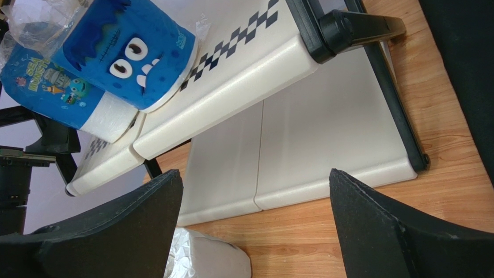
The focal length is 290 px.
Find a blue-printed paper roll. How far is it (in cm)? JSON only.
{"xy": [128, 49], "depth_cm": 26.0}
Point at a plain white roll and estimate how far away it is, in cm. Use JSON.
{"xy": [108, 122], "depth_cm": 34.4}
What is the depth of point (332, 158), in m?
0.378
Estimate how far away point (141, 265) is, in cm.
10.0
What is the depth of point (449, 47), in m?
0.345
